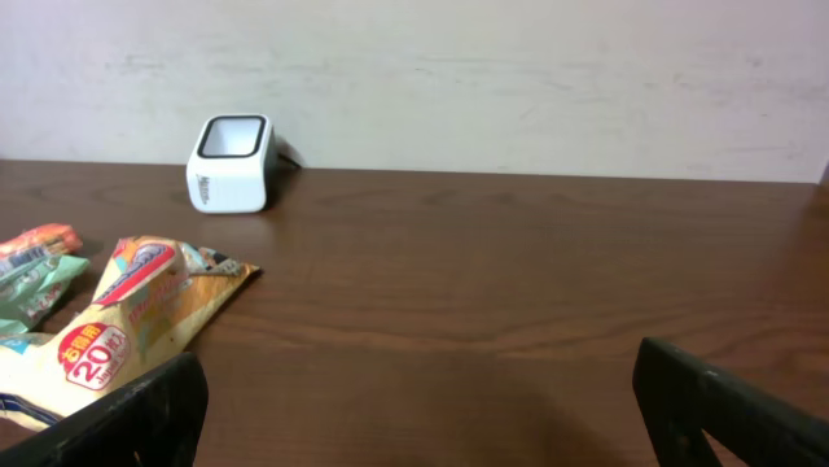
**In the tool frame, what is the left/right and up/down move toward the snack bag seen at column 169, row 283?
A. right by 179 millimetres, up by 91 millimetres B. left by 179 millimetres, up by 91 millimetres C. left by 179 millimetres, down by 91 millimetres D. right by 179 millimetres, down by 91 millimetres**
C

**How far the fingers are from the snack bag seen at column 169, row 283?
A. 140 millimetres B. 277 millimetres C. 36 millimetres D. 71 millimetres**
B

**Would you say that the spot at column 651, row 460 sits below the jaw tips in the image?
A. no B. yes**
B

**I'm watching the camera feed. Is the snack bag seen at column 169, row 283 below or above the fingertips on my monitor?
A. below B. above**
B

